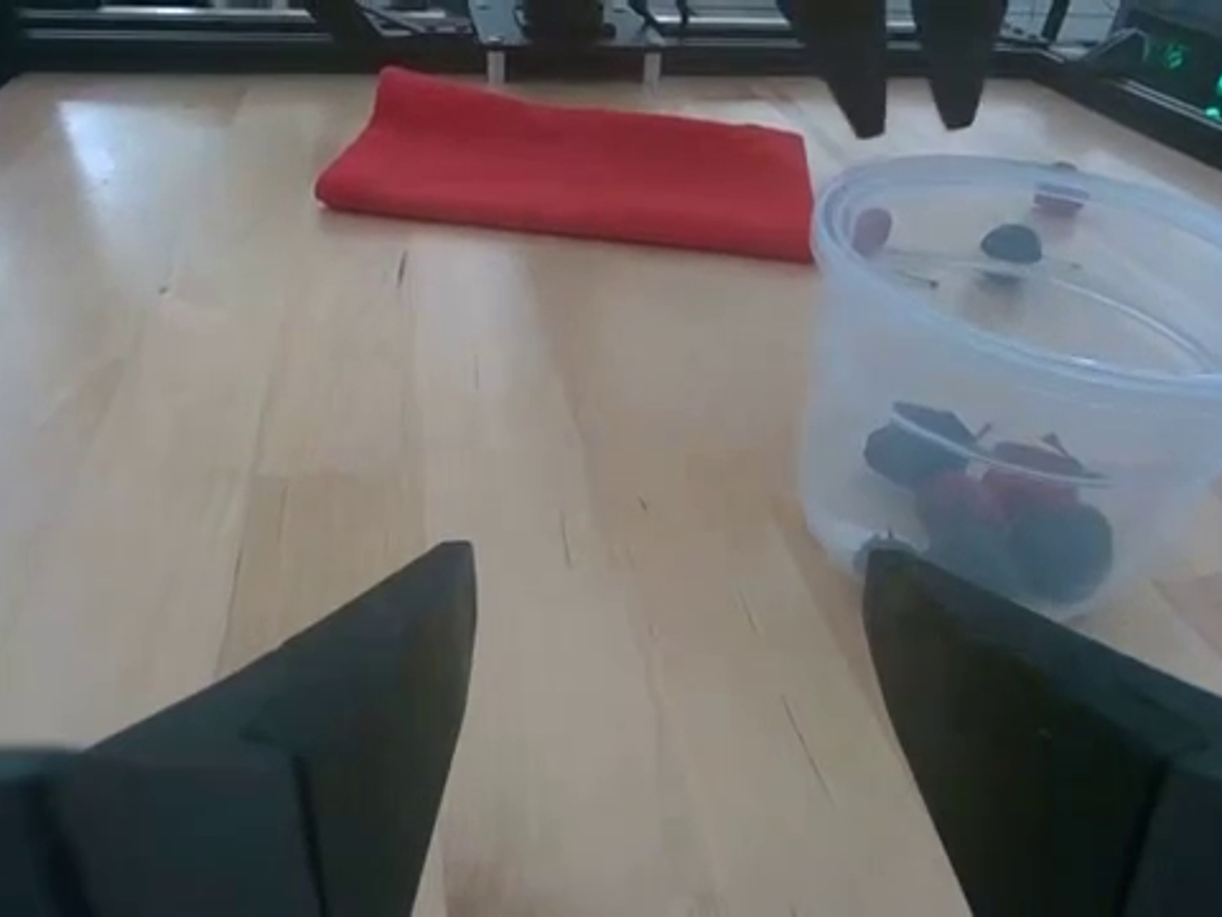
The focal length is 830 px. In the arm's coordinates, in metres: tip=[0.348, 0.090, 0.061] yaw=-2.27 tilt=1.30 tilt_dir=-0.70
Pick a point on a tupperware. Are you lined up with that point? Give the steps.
Tupperware: pixel (1062, 383)
Where the gripper would land if it went straight down: (654, 892)
Gap right in the picture ≈ 0.074 m
Gap up in the picture ≈ 0.054 m
Picture right, in the arm's axes = (cos(yaw), sin(yaw)) = (cos(-2.27), sin(-2.27)) = (-0.644, -0.765)
Picture up, in the arm's axes = (-sin(yaw), cos(yaw)) = (0.765, -0.644)
Move = gap right × picture right + gap up × picture up = 0.074 × (-0.644, -0.765) + 0.054 × (0.765, -0.644) = (-0.006, -0.091) m
Goal = tip + move = (0.348, 0.090) + (-0.006, -0.091) = (0.342, -0.001) m
Distance to move = √((-0.006)² + (-0.091)²) = 0.091 m
Lined up (within 0.02 m)? 0.091 ≥ 0.02, so no
